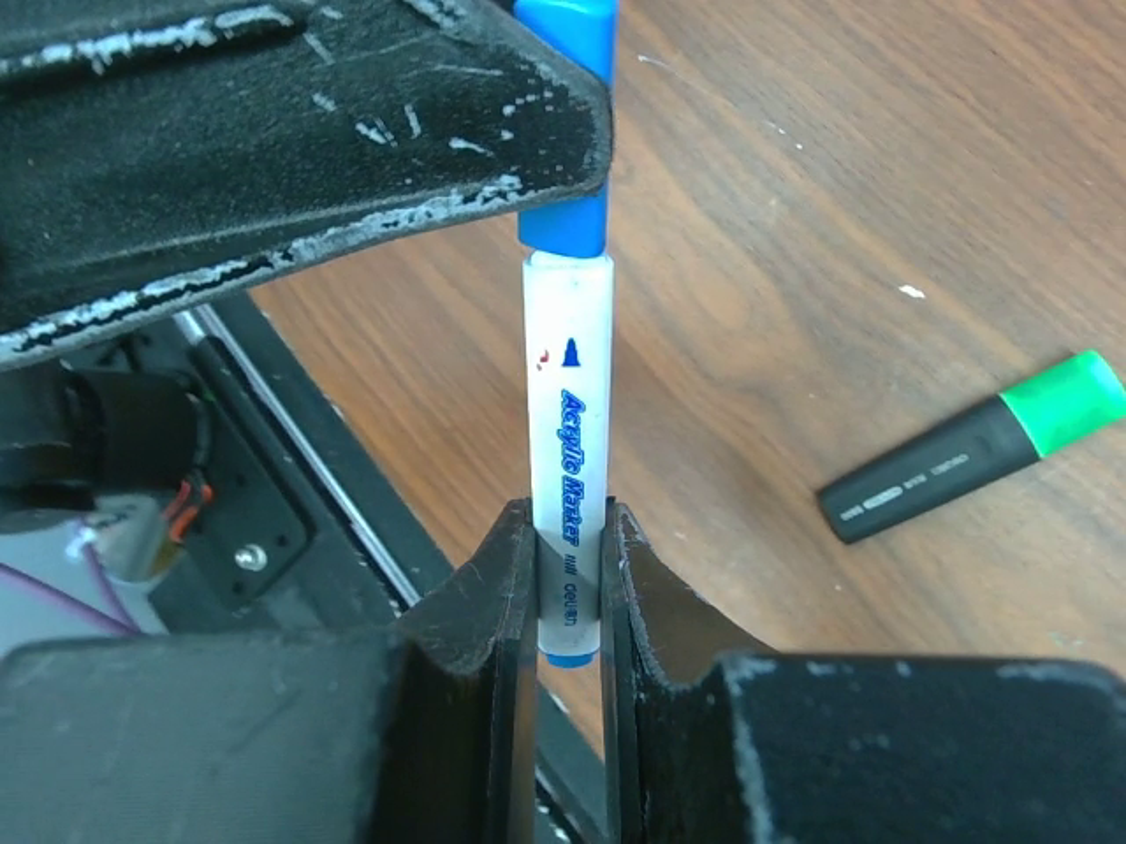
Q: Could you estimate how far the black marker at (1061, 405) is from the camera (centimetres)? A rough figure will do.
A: 23
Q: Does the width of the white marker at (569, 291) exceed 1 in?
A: no
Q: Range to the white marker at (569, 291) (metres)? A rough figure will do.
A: 0.10
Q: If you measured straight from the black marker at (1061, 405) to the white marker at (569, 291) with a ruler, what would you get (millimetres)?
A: 218
